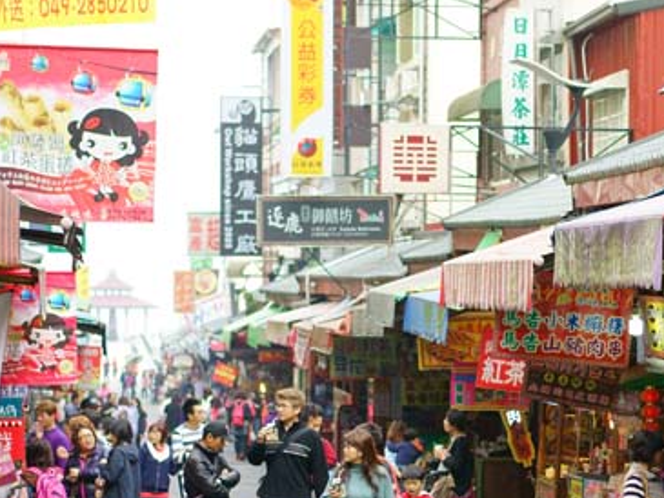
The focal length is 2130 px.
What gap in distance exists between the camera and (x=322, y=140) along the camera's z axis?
167ft

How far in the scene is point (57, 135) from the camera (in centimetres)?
2618

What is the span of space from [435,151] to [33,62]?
1376cm

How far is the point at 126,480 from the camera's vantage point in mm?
24725

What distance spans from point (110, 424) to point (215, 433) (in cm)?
752

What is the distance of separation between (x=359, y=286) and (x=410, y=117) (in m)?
7.41

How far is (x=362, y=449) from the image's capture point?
18294 millimetres

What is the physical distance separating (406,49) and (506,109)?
63.7 ft

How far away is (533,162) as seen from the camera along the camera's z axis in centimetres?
3431

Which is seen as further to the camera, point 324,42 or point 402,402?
point 324,42

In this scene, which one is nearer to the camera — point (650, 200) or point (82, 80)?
point (650, 200)

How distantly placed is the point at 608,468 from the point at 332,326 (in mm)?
10678

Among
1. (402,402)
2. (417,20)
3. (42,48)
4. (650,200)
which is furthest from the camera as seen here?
(417,20)

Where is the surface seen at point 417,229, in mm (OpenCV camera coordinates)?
(1746, -392, 43763)

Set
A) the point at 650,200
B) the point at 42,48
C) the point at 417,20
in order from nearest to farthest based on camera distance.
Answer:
the point at 650,200 → the point at 42,48 → the point at 417,20

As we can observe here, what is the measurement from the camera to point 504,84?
33.9 metres

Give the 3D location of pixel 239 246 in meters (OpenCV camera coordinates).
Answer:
(-2.70, -0.07, 63.55)

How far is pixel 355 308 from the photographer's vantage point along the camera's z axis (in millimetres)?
33334

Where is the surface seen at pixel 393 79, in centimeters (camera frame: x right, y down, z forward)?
(161, -439, 5559)

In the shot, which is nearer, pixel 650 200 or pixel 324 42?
pixel 650 200

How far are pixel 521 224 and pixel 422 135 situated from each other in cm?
1121

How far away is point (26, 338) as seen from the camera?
2813 cm

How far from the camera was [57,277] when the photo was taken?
44.3 metres
